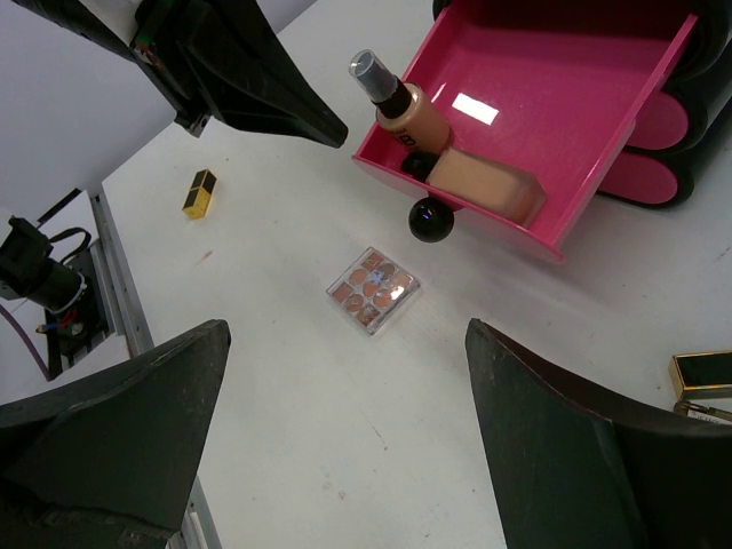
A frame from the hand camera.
1. Estimate the true distance between the spot at pixel column 609, row 251 and the spot at pixel column 627, row 214. (in mm) Write numbers in words.
thirty-eight millimetres
2. The spot at pixel column 38, row 321 and the spot at pixel column 432, row 220: which one is nearer to the camera?
the spot at pixel column 432, row 220
3. How far back from the lens is the spot at pixel column 609, row 251, in mm? Write numbers in words.
three hundred fifty-five millimetres
4. Depth check: which is nearer the camera, the spot at pixel column 682, row 98 or the spot at pixel column 563, row 307?
the spot at pixel column 682, row 98
5. Depth to the spot at pixel column 627, row 214, please. (in mm) Write numbers in words.
three hundred sixty-five millimetres
6. How much is the distance from the spot at pixel column 169, row 451 to the spot at pixel column 682, row 98, in mm? Write numbers in words.
three hundred twenty-three millimetres
7. distance from camera to the spot at pixel column 169, row 451, in mm? Write numbers in words.
one hundred six millimetres
